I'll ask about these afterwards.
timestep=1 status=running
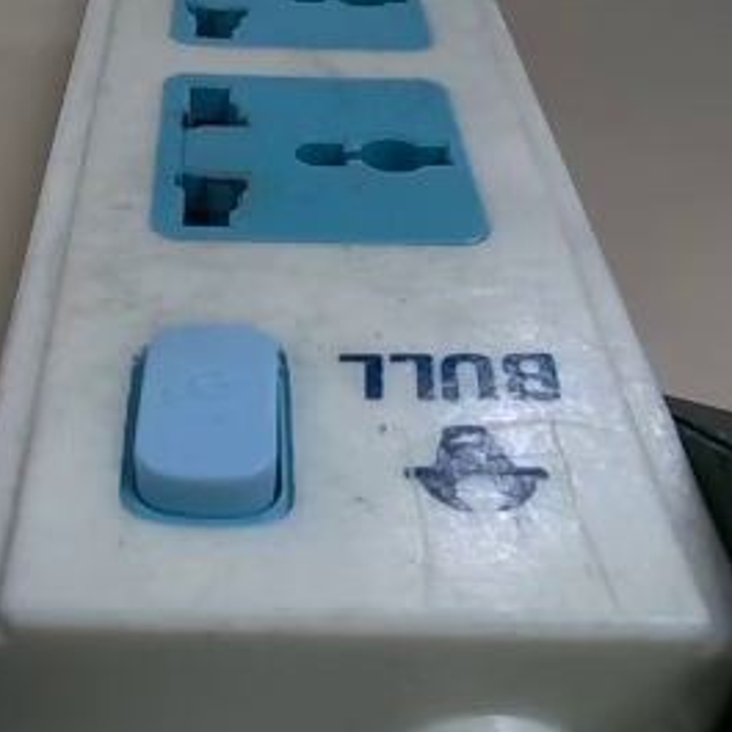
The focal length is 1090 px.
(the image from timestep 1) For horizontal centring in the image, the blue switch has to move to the right.
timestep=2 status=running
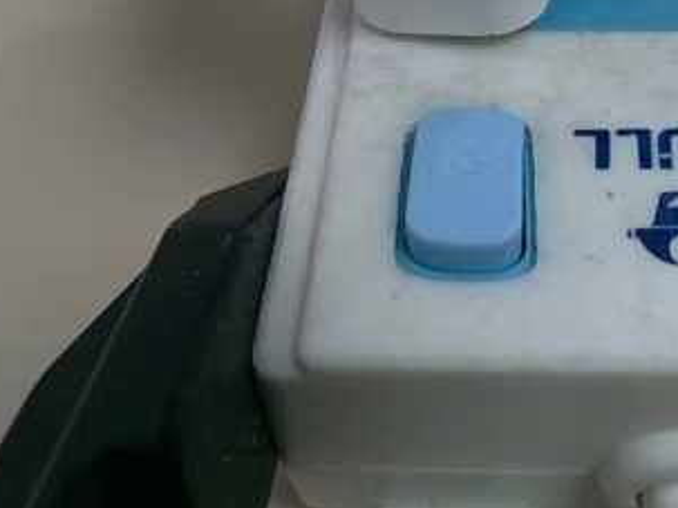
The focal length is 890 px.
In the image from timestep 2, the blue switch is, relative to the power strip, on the left.
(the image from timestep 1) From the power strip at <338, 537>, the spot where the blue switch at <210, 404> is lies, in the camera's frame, 1 centimetre left, 1 centimetre up and 0 centimetres forward.
